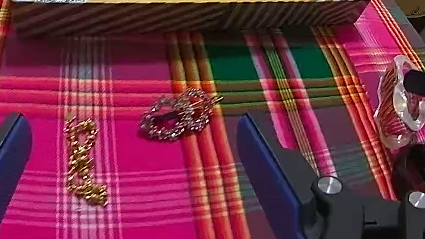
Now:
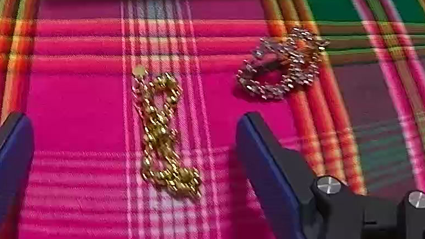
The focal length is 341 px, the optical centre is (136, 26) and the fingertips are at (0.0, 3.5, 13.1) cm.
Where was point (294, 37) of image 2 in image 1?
[189, 95]
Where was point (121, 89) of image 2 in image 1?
[56, 128]
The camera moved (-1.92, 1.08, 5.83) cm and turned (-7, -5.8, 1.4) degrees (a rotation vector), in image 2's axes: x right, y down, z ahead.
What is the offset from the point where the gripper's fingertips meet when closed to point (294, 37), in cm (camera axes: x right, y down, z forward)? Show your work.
In image 1: (189, 95)
Lens distortion: too large to triangulate
Estimated depth ≈ 14.5 cm
Right of the camera ≈ 7.3 cm
Down from the camera ≈ 0.5 cm
From the fingertips = (right, down, depth) − fingertips = (7.3, 0.5, 14.5) − (0.0, 3.5, 13.1) = (7.3, -3.0, 1.4) cm
Would closing now pinch that exact spot? no
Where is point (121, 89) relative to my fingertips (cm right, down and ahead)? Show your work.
In image 1: (56, 128)
Lens distortion: too large to triangulate
Estimated depth ≈ 13.5 cm
Right of the camera = (x − centre x) × depth / focal length = (121 − 136) × 13.5 / 341 = -0.6 cm
Down from the camera = (y − centre y) × depth / focal length = (89 − 26) × 13.5 / 341 = 2.5 cm
From the fingertips = (right, down, depth) − fingertips = (-0.6, 2.5, 13.5) − (0.0, 3.5, 13.1) = (-0.6, -1.0, 0.4) cm
Would closing now pinch that exact spot? maybe
